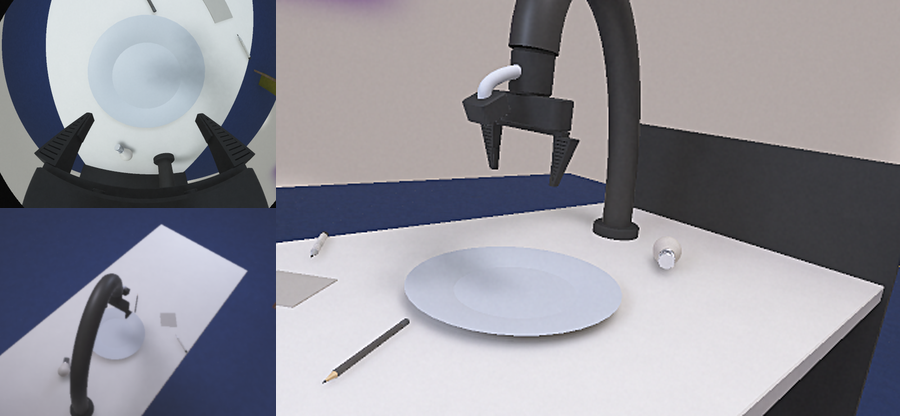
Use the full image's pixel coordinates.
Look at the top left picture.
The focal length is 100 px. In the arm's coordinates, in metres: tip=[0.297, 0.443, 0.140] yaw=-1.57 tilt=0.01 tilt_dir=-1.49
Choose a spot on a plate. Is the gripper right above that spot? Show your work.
Plate: pixel (146, 71)
Going straight down, the gripper lands at: (144, 73)
Gap right in the image ~ 0.004 m
Gap up in the image ~ 0.004 m
Image right, in the arm's axes = (cos(yaw), sin(yaw)) = (cos(-1.57), sin(-1.57)) = (0.001, -1.000)
Image up, in the arm's axes = (-sin(yaw), cos(yaw)) = (1.000, 0.001)
Move = gap right * image right + gap up * image up = 0.004 * (0.001, -1.000) + 0.004 * (1.000, 0.001) = (0.004, -0.004) m
Goal = tip + move = (0.297, 0.443) + (0.004, -0.004) = (0.301, 0.439) m
Length of the move = sqrt(0.004**2 + (-0.004)**2) = 0.006 m
Lined up (within 0.02 m)? 0.006 < 0.02, so yes
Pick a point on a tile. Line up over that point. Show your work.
Tile: pixel (215, 8)
Going straight down, the gripper lands at: (144, 73)
Gap right in the image ~ 0.166 m
Gap up in the image ~ 0.179 m
Image right, in the arm's axes = (cos(yaw), sin(yaw)) = (cos(-1.57), sin(-1.57)) = (0.001, -1.000)
Image up, in the arm's axes = (-sin(yaw), cos(yaw)) = (1.000, 0.001)
Move = gap right * image right + gap up * image up = 0.166 * (0.001, -1.000) + 0.179 * (1.000, 0.001) = (0.179, -0.166) m
Goal = tip + move = (0.297, 0.443) + (0.179, -0.166) = (0.476, 0.277) m
Length of the move = sqrt(0.179**2 + (-0.166)**2) = 0.244 m
Lined up before the move (within 0.02 m)? 0.244 >= 0.02, so no
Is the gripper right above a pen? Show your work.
Pen: pixel (244, 47)
Going straight down, the gripper lands at: (144, 73)
Gap right in the image ~ 0.281 m
Gap up in the image ~ 0.104 m
Image right, in the arm's axes = (cos(yaw), sin(yaw)) = (cos(-1.57), sin(-1.57)) = (0.001, -1.000)
Image up, in the arm's axes = (-sin(yaw), cos(yaw)) = (1.000, 0.001)
Move = gap right * image right + gap up * image up = 0.281 * (0.001, -1.000) + 0.104 * (1.000, 0.001) = (0.104, -0.281) m
Goal = tip + move = (0.297, 0.443) + (0.104, -0.281) = (0.401, 0.162) m
Length of the move = sqrt(0.104**2 + (-0.281)**2) = 0.300 m
Lined up (within 0.02 m)? 0.300 >= 0.02, so no
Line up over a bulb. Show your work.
Bulb: pixel (123, 153)
Going straight down, the gripper lands at: (144, 73)
Gap right in the image ~ -0.069 m
Gap up in the image ~ -0.254 m
Image right, in the arm's axes = (cos(yaw), sin(yaw)) = (cos(-1.57), sin(-1.57)) = (0.001, -1.000)
Image up, in the arm's axes = (-sin(yaw), cos(yaw)) = (1.000, 0.001)
Move = gap right * image right + gap up * image up = -0.069 * (0.001, -1.000) + (-0.254) * (1.000, 0.001) = (-0.254, 0.069) m
Goal = tip + move = (0.297, 0.443) + (-0.254, 0.069) = (0.043, 0.512) m
Length of the move = sqrt((-0.254)**2 + 0.069**2) = 0.263 m
Lined up before the move (within 0.02 m)? 0.263 >= 0.02, so no
